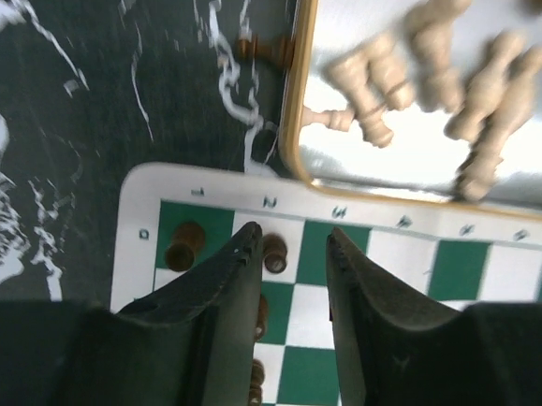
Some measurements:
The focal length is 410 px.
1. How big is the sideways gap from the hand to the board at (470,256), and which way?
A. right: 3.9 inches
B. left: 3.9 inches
A
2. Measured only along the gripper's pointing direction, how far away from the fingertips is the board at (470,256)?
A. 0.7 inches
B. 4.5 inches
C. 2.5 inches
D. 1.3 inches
D
